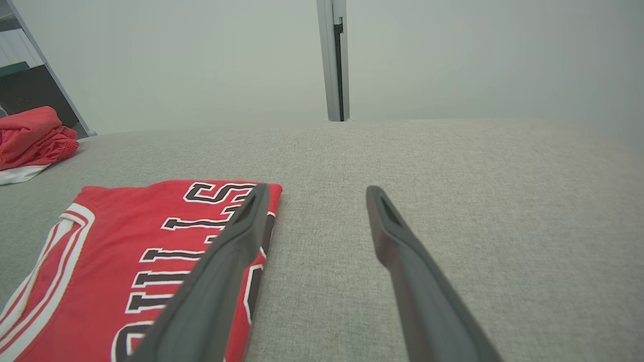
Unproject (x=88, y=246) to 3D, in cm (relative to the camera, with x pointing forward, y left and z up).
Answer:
(18.7, 18.5, -5.5)

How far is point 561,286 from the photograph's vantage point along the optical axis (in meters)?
0.157

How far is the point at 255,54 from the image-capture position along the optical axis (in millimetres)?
660

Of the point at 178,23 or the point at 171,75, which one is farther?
the point at 171,75

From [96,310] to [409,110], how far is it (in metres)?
0.711

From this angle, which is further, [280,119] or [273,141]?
[280,119]

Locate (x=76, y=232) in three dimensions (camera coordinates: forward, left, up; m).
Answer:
(0.204, 0.213, -0.048)

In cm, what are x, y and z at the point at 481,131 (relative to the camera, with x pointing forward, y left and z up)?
(34.4, -22.8, 6.6)

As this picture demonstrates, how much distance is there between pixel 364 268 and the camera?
182 mm

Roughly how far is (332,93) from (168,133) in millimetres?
423

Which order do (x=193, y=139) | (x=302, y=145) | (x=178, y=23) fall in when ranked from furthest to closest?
(x=178, y=23) > (x=193, y=139) > (x=302, y=145)

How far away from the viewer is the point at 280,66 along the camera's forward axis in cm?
66.8

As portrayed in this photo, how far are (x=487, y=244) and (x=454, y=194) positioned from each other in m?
0.059

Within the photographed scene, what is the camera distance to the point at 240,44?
2.144 ft

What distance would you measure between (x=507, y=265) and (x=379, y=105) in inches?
22.80

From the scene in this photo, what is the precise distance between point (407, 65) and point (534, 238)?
540mm

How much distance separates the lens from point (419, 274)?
0.068 meters

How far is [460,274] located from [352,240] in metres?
0.081

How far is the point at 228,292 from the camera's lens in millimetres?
67

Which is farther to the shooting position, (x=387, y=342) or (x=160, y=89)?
(x=160, y=89)

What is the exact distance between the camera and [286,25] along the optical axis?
606 millimetres

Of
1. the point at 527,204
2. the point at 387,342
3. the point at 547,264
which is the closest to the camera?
the point at 387,342

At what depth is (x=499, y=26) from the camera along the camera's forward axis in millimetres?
526
